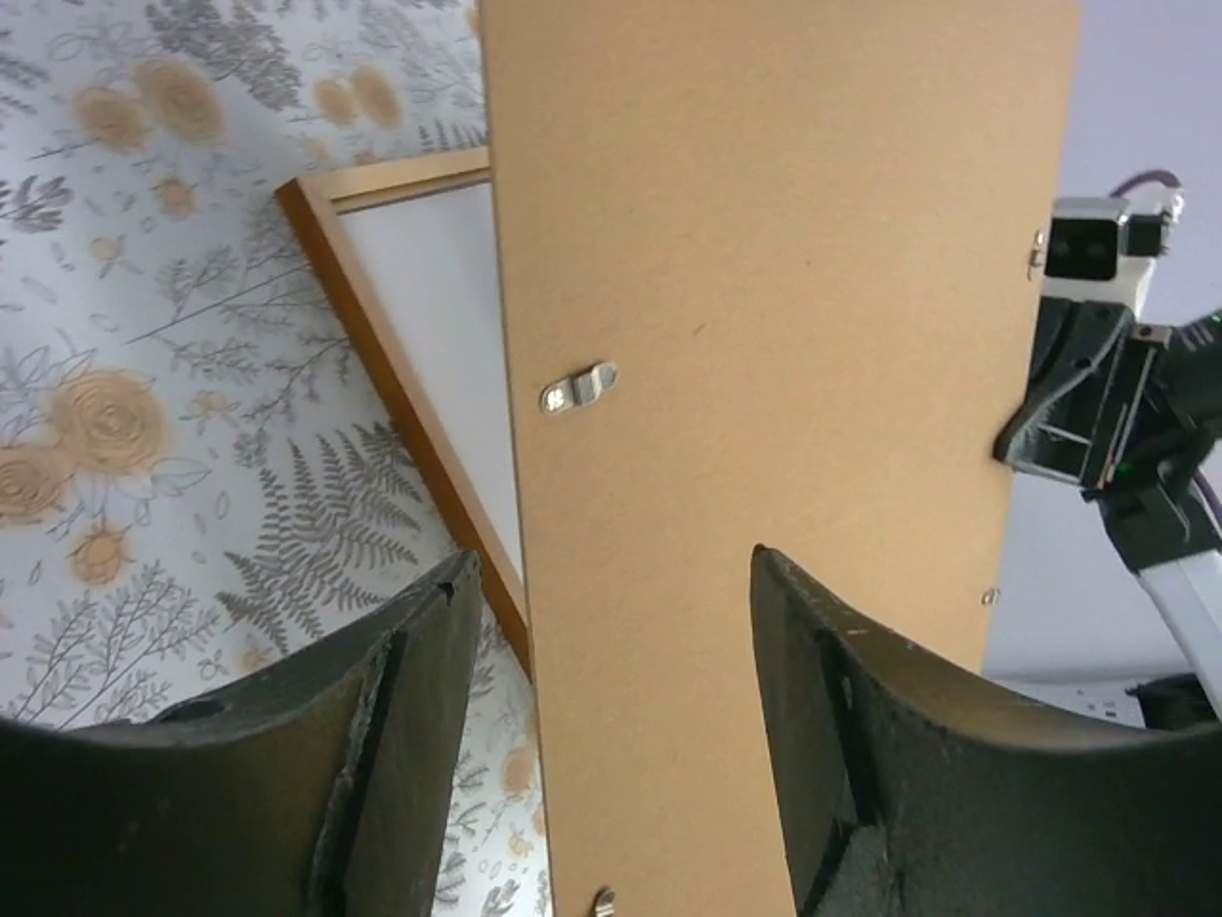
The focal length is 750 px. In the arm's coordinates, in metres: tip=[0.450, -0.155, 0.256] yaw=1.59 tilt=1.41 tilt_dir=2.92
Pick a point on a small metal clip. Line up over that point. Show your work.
Small metal clip: at (579, 390)
Going straight down, the gripper lands at: (78, 669)
Gap right in the picture ~ 0.012 m
Gap up in the picture ~ 0.050 m
Picture right, in the arm's axes = (cos(yaw), sin(yaw)) = (cos(1.59), sin(1.59)) = (-0.019, 1.000)
Picture up, in the arm's axes = (-sin(yaw), cos(yaw)) = (-1.000, -0.019)
Move = gap right * picture right + gap up * picture up = 0.012 * (-0.019, 1.000) + 0.050 * (-1.000, -0.019) = (-0.050, 0.011) m
New position = tip + move = (0.450, -0.155) + (-0.050, 0.011) = (0.400, -0.144) m
Distance to move = sqrt((-0.050)**2 + 0.011**2) = 0.051 m
Lined up before moving (within 0.02 m)? 0.051 >= 0.02, so no
